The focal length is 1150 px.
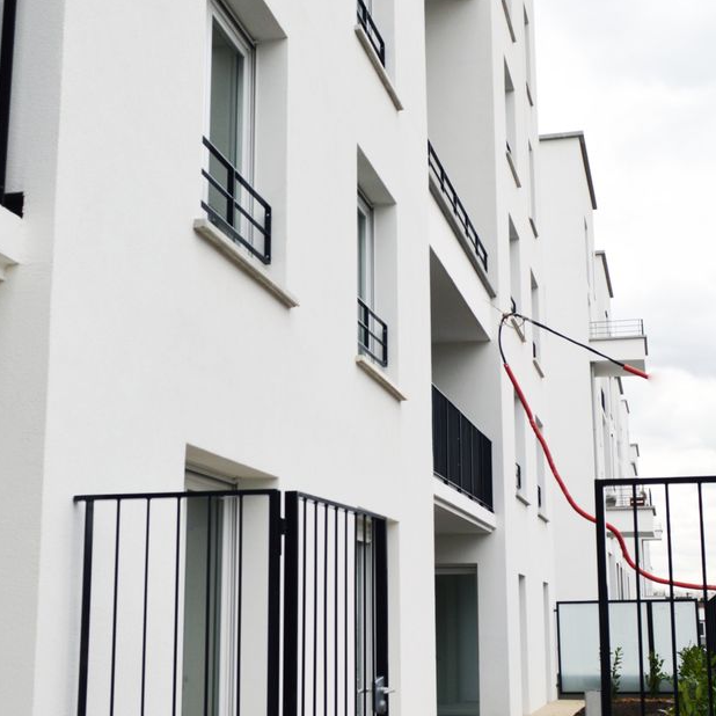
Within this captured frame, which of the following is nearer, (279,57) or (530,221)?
(279,57)

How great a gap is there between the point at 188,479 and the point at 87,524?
1928 mm

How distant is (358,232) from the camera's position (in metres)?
11.3

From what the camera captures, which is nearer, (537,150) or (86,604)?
(86,604)

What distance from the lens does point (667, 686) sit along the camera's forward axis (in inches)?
883

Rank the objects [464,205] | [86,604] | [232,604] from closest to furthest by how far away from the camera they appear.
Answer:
[86,604] → [232,604] → [464,205]

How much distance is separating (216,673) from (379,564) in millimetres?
1116

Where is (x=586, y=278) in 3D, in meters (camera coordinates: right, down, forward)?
(6.43, -2.23, 32.13)

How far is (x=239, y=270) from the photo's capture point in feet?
22.9

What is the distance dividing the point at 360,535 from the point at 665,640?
1787 centimetres

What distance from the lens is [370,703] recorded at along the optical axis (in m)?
7.02

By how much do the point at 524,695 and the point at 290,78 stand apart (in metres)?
12.8

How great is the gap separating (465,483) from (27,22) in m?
10.8

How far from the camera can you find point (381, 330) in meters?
11.2

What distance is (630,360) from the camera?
30579 mm

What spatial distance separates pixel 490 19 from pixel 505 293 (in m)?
4.27

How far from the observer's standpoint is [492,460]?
16.5 meters

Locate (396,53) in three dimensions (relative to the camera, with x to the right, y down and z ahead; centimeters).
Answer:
(40, -309, 1168)

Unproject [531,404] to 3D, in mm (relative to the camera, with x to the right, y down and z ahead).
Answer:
(3168, 858, 20931)

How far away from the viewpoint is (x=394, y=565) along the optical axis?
35.4ft

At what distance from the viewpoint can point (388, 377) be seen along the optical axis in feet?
35.9

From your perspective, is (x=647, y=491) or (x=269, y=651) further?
(x=647, y=491)

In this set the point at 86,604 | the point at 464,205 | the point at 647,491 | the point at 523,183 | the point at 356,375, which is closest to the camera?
the point at 86,604
